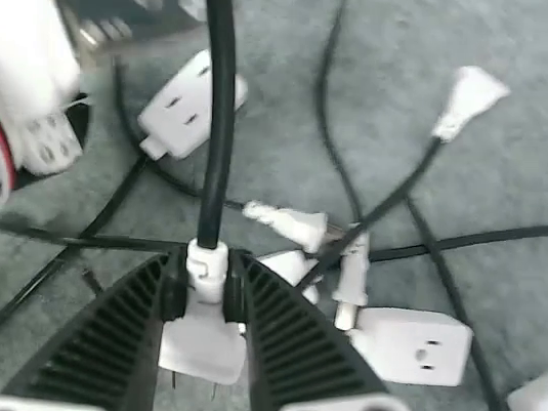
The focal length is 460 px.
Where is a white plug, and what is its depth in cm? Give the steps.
Location: (410, 346)
Edges: (408, 384), (414, 310)
Span in the image = √((414 − 408)² + (384 − 310)²) = 74 px
Physical span ≈ 3.3 cm
Depth = focal length × physical span ÷ span in the image = 460 × 3.3 ÷ 74 = 20.5 cm
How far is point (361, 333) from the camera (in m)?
0.215
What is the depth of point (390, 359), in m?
0.212
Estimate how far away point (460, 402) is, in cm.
23.4
